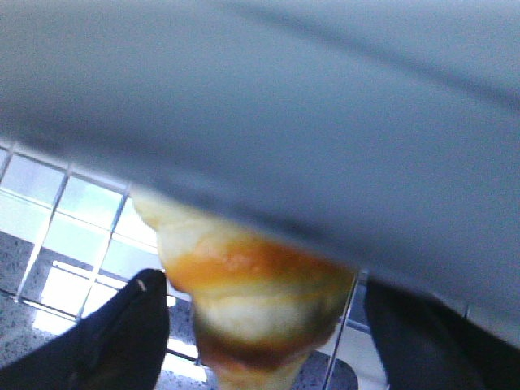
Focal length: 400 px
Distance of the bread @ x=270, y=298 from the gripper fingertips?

2.4 cm

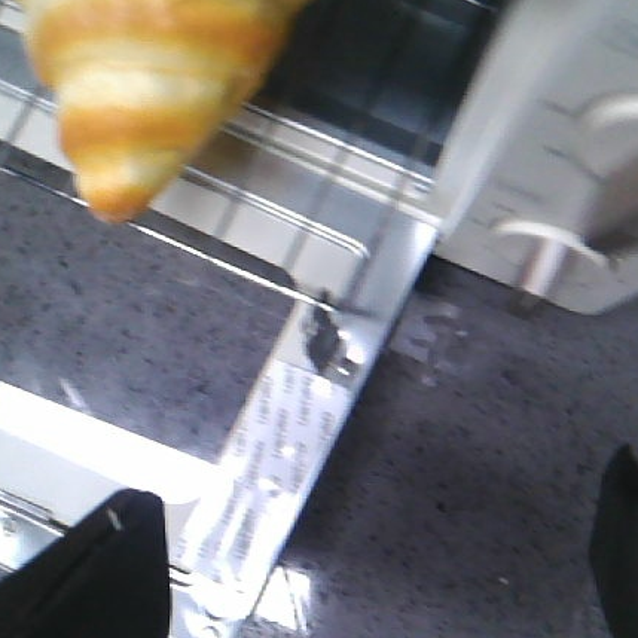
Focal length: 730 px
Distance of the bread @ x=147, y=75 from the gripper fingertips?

13.7 cm

